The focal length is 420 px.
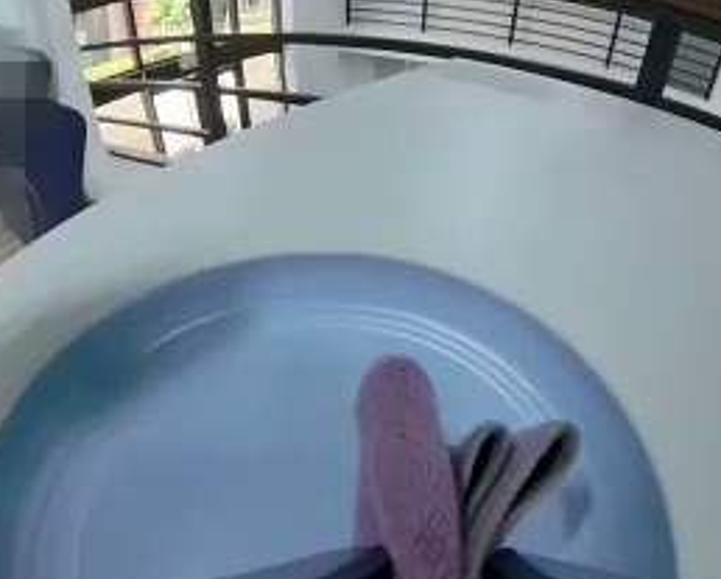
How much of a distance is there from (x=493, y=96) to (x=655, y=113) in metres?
0.337

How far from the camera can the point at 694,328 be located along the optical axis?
22.2 centimetres

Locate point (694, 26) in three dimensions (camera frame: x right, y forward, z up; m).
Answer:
(0.604, 0.599, 0.536)

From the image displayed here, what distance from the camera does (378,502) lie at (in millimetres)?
98

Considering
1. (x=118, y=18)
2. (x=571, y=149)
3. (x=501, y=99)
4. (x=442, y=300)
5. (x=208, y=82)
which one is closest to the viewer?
(x=442, y=300)

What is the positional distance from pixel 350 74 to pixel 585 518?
726.0 cm

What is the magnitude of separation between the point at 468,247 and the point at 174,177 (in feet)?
0.896

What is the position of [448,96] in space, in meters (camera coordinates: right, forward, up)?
(0.120, 0.593, 0.285)

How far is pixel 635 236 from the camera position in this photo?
1.005ft

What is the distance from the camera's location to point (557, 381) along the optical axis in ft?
0.564

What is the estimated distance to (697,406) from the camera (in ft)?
0.578

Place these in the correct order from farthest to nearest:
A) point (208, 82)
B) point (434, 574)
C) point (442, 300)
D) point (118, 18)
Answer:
point (118, 18)
point (208, 82)
point (442, 300)
point (434, 574)

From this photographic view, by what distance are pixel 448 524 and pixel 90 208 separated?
0.388 m

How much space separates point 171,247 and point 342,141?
8.64 inches

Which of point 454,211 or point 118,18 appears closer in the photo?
point 454,211

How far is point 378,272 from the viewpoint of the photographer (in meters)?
0.218

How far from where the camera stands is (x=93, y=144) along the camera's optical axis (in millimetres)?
1777

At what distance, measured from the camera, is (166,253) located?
0.966ft

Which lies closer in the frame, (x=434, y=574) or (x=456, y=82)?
(x=434, y=574)

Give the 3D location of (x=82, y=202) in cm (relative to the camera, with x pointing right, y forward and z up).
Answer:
(-75.7, 109.6, 24.4)

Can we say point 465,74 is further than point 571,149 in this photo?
Yes

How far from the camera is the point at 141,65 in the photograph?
520.8 centimetres

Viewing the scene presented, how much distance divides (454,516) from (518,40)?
736.8 cm
